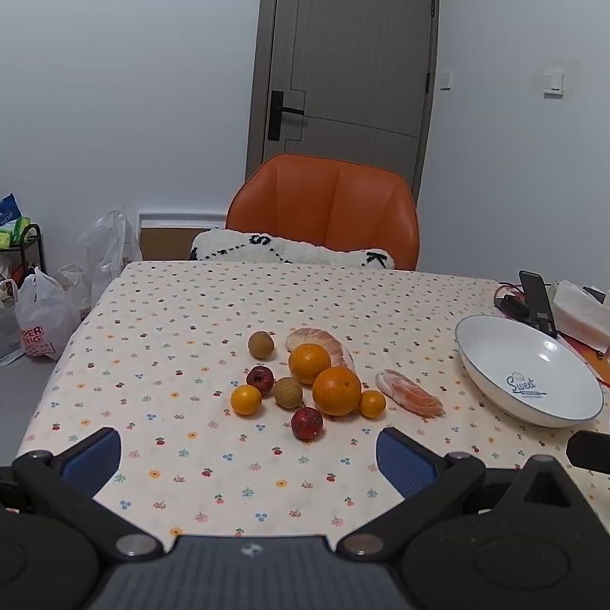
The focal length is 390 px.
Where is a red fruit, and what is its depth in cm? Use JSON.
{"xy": [307, 422], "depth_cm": 29.1}
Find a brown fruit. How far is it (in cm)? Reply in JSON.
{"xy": [287, 389], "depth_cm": 32.0}
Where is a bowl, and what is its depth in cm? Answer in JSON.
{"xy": [534, 377], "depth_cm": 38.2}
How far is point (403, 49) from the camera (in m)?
1.376
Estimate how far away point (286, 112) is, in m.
1.534
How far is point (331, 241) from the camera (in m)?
0.957
